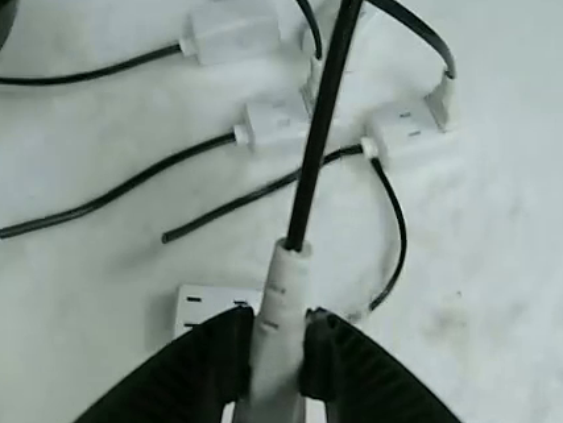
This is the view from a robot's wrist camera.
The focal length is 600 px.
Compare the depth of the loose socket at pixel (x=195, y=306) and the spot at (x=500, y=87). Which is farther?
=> The spot at (x=500, y=87).
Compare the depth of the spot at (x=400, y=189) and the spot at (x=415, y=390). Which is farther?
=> The spot at (x=400, y=189).
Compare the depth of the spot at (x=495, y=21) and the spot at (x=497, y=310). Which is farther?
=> The spot at (x=495, y=21).
